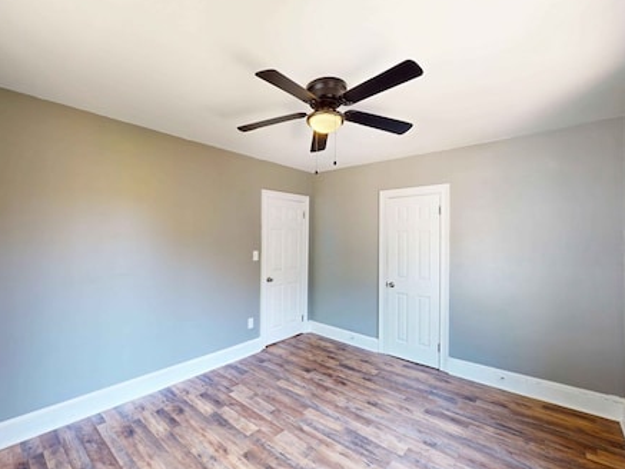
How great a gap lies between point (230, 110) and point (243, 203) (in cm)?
143

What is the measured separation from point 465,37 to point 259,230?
2.80 meters

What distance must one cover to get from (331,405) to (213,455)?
1.08 metres

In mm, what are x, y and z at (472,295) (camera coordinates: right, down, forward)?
(1596, 630, 3447)

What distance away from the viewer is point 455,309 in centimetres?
353

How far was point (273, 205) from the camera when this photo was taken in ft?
13.3

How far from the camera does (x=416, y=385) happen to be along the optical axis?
319cm

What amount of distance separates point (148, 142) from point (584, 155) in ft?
12.5

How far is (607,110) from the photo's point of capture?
2.68m

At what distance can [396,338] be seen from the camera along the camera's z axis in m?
3.90

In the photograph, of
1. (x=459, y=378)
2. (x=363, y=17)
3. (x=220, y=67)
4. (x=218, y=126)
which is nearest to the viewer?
(x=363, y=17)

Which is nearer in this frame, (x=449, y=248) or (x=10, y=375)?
(x=10, y=375)

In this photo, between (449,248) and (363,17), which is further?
(449,248)

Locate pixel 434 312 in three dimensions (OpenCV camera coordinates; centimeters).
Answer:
(130, 87, 367)

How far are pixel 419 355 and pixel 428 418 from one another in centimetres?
114

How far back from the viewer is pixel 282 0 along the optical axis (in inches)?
51.7

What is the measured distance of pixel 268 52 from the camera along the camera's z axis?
1646 millimetres

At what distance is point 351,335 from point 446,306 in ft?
4.21

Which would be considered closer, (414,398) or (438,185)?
(414,398)

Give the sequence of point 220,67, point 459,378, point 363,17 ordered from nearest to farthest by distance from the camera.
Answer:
point 363,17
point 220,67
point 459,378

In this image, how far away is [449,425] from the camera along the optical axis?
256 cm

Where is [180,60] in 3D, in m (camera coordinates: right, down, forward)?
(-0.78, -1.00, 1.68)

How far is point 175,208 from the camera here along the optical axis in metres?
2.91
